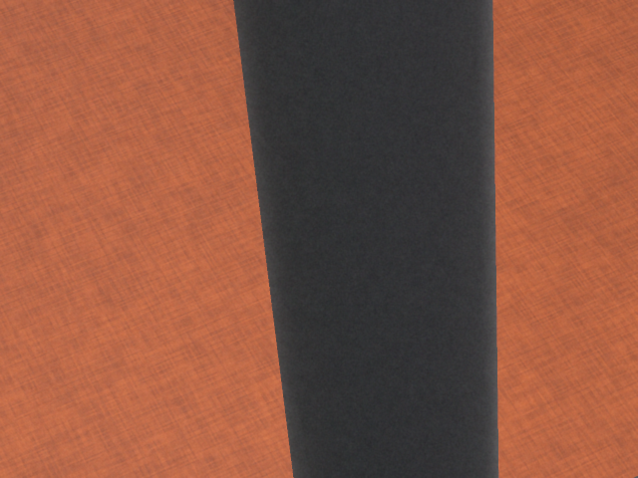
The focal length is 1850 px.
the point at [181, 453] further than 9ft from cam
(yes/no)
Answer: No.
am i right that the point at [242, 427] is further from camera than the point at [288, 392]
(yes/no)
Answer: Yes.
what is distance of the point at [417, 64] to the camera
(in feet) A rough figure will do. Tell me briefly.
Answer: The point at [417, 64] lies at roughly 2ft from the camera.
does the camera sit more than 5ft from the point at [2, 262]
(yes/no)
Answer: Yes.
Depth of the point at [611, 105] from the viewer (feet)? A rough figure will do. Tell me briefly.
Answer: The camera sees the point at [611, 105] at a depth of 7ft.
